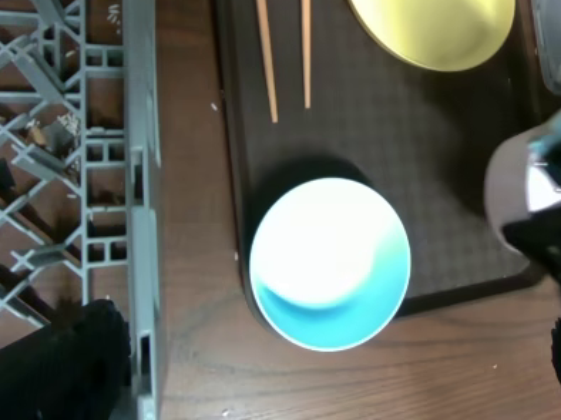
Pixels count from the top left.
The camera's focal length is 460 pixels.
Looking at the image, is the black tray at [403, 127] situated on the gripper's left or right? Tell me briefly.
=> Right, that's it.
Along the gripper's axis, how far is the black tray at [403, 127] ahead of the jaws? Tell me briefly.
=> 31.6 centimeters along the approach axis.
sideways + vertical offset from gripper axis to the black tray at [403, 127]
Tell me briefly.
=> Go 5.7 centimeters to the right and 8.1 centimeters down.
